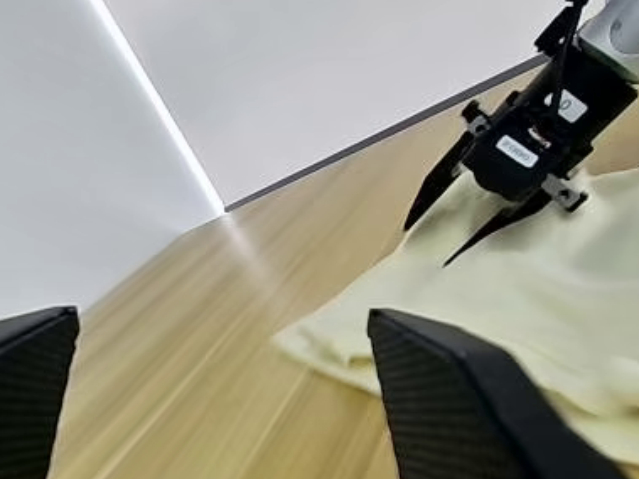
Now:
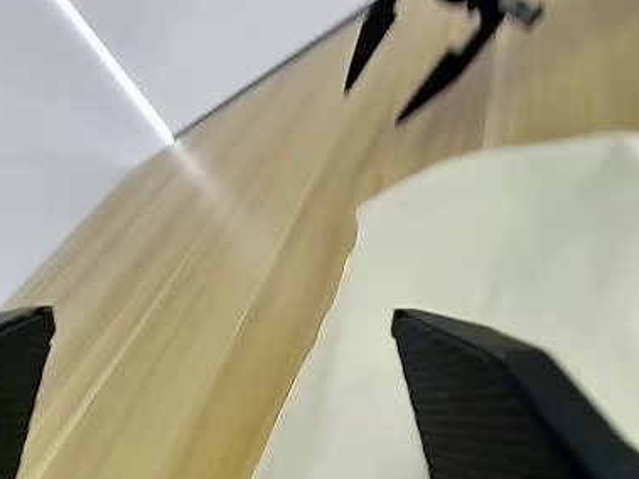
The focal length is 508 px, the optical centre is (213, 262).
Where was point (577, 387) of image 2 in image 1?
on the gripper
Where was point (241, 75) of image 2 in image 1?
[301, 158]
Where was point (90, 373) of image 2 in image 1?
[111, 442]
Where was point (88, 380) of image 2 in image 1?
[109, 449]
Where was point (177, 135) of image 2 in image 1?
[230, 207]
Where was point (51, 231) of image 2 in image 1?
[95, 284]
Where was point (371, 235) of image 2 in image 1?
hidden
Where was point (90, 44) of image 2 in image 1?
[160, 114]
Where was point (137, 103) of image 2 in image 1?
[196, 172]
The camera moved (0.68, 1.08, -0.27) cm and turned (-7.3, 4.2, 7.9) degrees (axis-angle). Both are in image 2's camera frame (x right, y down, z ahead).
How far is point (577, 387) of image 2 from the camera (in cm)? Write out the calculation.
In image 1: it moves with the camera, so can't triangulate
Estimated depth ≈ 6.2 cm
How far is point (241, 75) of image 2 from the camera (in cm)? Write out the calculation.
In image 1: (301, 158)
Lens distortion: small
Without the rotation = (301, 158) rotated by (7.3, -4.2, -7.9) degrees = (246, 81)
Shift in y = 81 - 75 = 6 px, too small to triangulate
Estimated depth ≈ 84.1 cm
